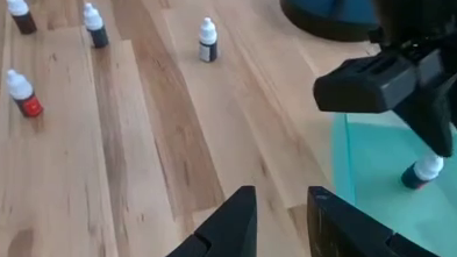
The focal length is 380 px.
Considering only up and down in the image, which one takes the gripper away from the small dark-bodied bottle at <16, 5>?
Down.
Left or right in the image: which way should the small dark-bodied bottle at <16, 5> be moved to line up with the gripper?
Right.
